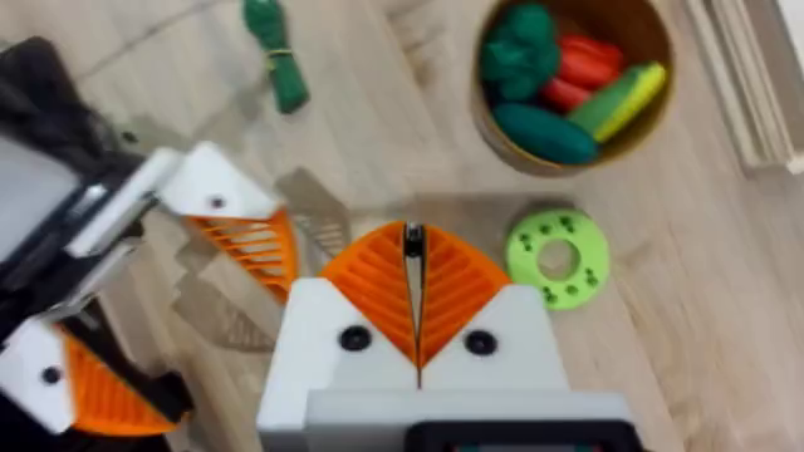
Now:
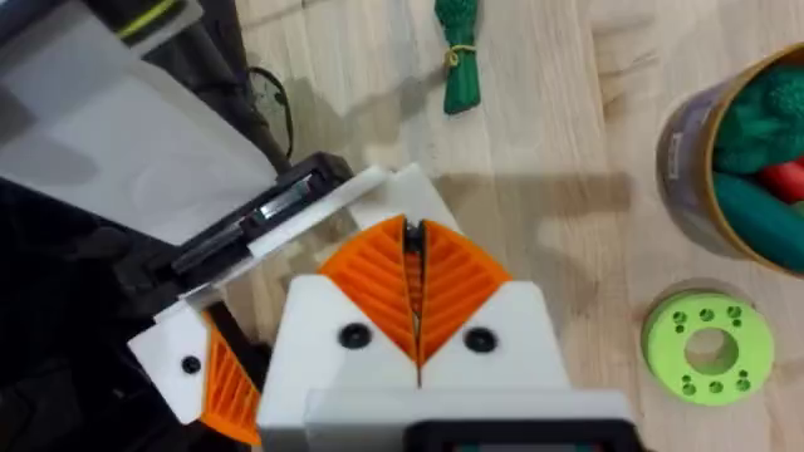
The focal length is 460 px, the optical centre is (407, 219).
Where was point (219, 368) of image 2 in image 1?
[82, 373]
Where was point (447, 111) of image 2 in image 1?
[283, 111]
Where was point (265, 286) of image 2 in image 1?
[158, 317]
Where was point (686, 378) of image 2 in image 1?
[546, 289]
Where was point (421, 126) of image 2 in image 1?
[265, 131]
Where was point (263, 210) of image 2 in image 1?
[72, 212]
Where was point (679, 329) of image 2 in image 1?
[528, 248]
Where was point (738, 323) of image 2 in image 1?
[571, 229]
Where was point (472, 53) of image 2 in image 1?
[289, 55]
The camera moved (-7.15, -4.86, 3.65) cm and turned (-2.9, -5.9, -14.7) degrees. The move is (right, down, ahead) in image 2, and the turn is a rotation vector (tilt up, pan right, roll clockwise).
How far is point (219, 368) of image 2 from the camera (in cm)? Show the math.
Match in image 1: (82, 373)
Lens distortion: small
Corrected for the turn = (82, 373) rotated by (2.9, 5.9, 14.7) degrees = (128, 264)
Shift in y = 264 - 368 = -104 px
Pixels from centre = 264 - 219 = 45 px
Depth = (focal length · move down - pixels from centre · move ahead) / shift = (460 · (-4.86) - 45 · 3.65) / (-104) = (-2235.6 - 164.25) / (-104) = -2399.85 / (-104) = 23.1 cm
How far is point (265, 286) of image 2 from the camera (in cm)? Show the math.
Match in image 1: (158, 317)
Lens distortion: small
Corrected for the turn = (158, 317) rotated by (2.9, 5.9, 14.7) degrees = (204, 232)
Shift in x = 204 - 265 = -61 px
Pixels from centre = 204 - 407 = -203 px
Depth = (focal length · move right - pixels from centre · move ahead) / shift = (460 · (-7.15) - (-203) · 3.65) / (-61) = (-3289 - (-740.95)) / (-61) = -2548.05 / (-61) = 41.8 cm
